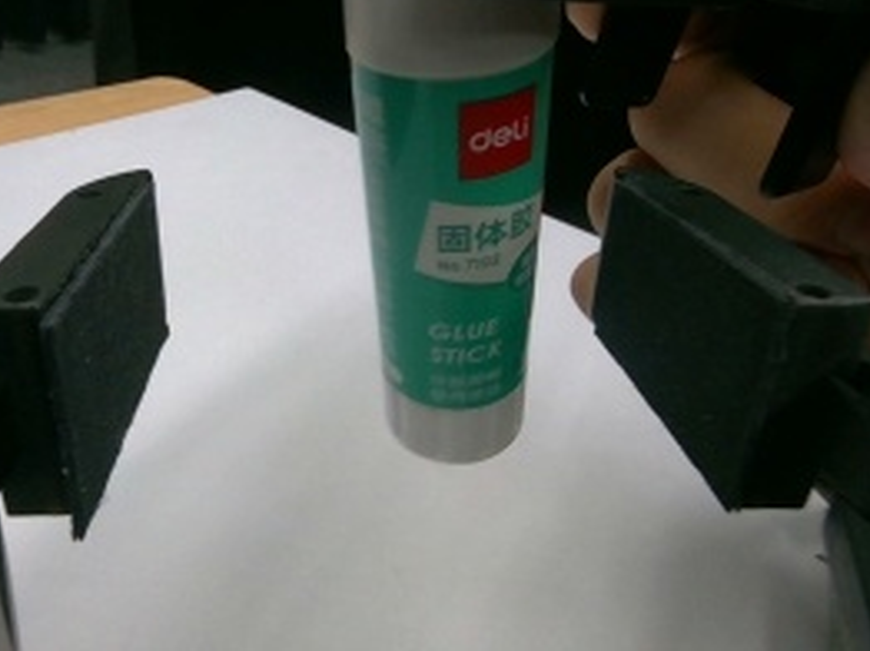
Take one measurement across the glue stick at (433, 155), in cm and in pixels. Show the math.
Physical size ≈ 2.4 cm
Endpoints: (364, 162), (546, 145)
Size in the image = √((546 − 364)² + (162 − 145)²) = 183 px
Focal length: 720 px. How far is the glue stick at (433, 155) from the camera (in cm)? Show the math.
Depth = focal length × physical size ÷ size in the image = 720 × 2.4 ÷ 183 = 9.4 cm
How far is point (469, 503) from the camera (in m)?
0.279
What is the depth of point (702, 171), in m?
0.143
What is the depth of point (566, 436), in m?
0.322
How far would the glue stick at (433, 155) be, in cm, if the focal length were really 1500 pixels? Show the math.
Depth = focal length × physical size ÷ size in the image = 1500 × 2.4 ÷ 183 = 19.7 cm
